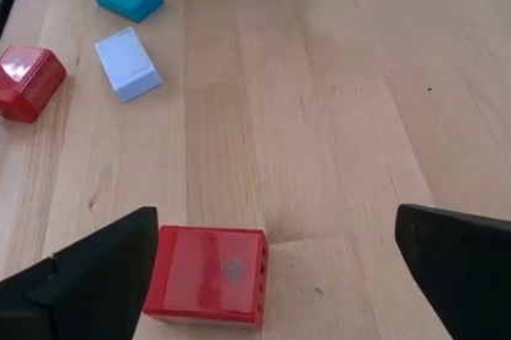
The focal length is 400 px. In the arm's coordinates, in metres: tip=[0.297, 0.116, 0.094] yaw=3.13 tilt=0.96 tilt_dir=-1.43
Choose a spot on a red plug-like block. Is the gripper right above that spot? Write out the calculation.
Red plug-like block: at (210, 277)
Spot straight below the gripper: (312, 313)
Error right in the picture: about -0.045 m
Error up in the picture: about 0.012 m
Picture right, in the arm's axes = (cos(yaw), sin(yaw)) = (cos(3.13), sin(3.13)) = (-1.000, 0.012)
Picture up, in the arm's axes = (-sin(yaw), cos(yaw)) = (-0.012, -1.000)
Move = error right * picture right + error up * picture up = -0.045 * (-1.000, 0.012) + 0.012 * (-0.012, -1.000) = (0.045, -0.013) m
New position = tip + move = (0.297, 0.116) + (0.045, -0.013) = (0.342, 0.103) m
Length of the move = sqrt(0.045^2 + (-0.013)^2) = 0.047 m
Lined up (within 0.02 m)? 0.047 >= 0.02, so no
